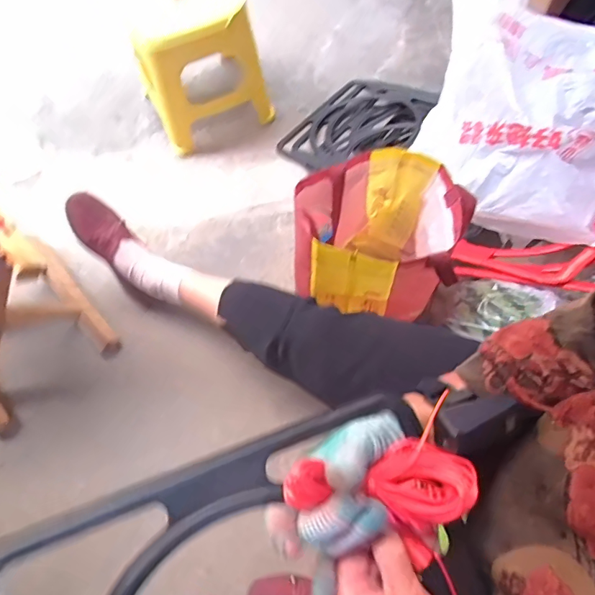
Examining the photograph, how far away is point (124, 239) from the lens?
0.819m

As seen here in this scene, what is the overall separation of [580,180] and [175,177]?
88.5 cm

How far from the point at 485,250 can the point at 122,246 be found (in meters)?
0.634

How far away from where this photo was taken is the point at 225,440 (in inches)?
32.68

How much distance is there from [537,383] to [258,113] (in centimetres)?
99.3

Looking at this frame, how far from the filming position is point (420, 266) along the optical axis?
24.69 inches

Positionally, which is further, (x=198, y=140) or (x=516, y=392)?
(x=198, y=140)

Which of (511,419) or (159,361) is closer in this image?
(511,419)

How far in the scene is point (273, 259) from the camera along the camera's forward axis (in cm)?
95.1

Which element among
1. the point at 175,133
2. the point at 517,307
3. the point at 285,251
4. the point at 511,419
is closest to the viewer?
the point at 511,419

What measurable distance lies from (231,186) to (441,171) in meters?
0.597

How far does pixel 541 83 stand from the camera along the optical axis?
0.740 meters

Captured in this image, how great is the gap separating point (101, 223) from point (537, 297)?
736mm

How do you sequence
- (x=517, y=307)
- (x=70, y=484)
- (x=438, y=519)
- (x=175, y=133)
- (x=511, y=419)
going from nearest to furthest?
(x=438, y=519) < (x=511, y=419) < (x=517, y=307) < (x=70, y=484) < (x=175, y=133)

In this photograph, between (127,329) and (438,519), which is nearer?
(438,519)

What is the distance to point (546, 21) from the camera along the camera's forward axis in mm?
720

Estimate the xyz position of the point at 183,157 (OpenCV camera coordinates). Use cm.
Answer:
(-28.3, -34.4, 111.7)

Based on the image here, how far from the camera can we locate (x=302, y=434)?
13.48 inches

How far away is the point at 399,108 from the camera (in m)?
1.063

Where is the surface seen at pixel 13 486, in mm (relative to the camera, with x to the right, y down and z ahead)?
(-490, 325, 767)

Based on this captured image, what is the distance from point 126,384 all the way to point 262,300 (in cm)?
32.8

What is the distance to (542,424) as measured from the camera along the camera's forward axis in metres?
0.351

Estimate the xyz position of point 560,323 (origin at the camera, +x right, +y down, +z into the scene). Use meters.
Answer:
(0.226, 0.022, 0.383)
